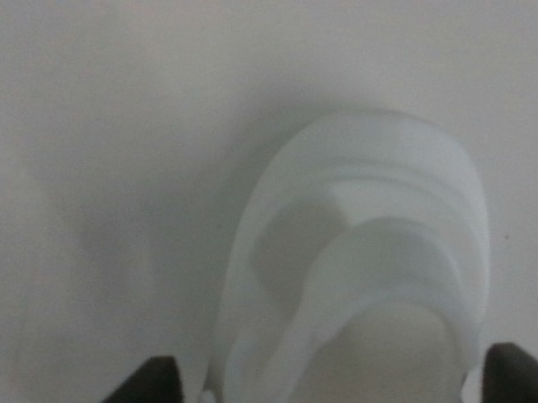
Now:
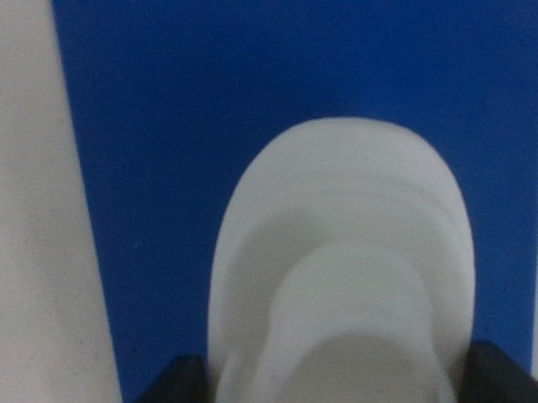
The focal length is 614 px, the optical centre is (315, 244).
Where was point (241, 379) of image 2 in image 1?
moved
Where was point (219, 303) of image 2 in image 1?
moved
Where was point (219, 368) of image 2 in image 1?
moved
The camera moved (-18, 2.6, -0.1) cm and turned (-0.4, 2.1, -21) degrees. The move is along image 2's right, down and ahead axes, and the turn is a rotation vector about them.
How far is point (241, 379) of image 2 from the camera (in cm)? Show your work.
Match in image 1: it moved, so can't triangulate
Depth ≈ 12.6 cm
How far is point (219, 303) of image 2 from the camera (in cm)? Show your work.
Match in image 1: it moved, so can't triangulate
Depth ≈ 14.0 cm
